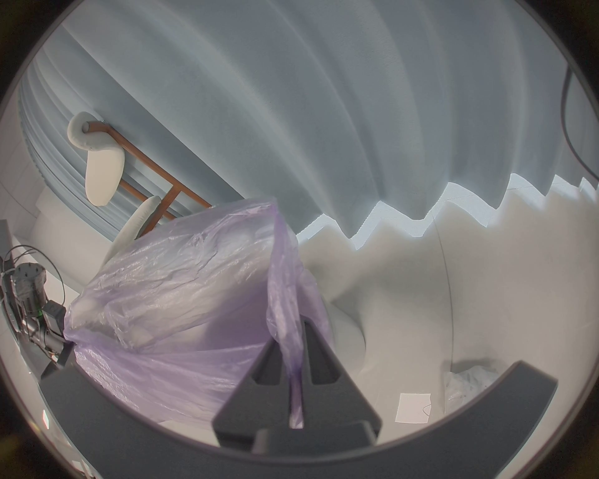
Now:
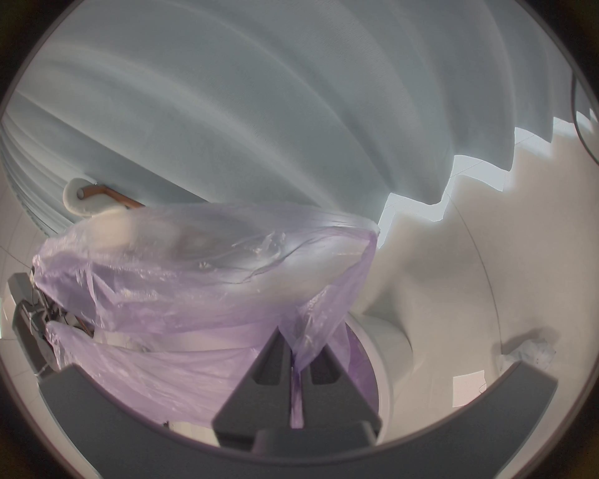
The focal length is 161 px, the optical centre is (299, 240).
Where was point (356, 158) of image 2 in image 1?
[355, 159]
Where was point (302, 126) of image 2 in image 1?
[313, 115]
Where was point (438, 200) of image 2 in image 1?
[421, 218]
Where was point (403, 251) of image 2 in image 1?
[377, 257]
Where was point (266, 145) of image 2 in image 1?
[276, 122]
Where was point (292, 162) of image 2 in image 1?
[295, 145]
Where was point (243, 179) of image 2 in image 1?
[245, 151]
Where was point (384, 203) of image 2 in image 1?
[372, 208]
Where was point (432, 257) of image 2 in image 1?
[403, 268]
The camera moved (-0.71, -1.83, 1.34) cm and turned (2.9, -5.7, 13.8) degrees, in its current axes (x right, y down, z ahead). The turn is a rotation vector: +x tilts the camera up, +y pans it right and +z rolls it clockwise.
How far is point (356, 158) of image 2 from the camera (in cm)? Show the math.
Match in image 1: (355, 159)
Lens distortion: too large to triangulate
Estimated depth ≈ 28.5 cm
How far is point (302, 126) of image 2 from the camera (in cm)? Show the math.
Match in image 1: (313, 115)
Lens distortion: too large to triangulate
Estimated depth ≈ 21.6 cm
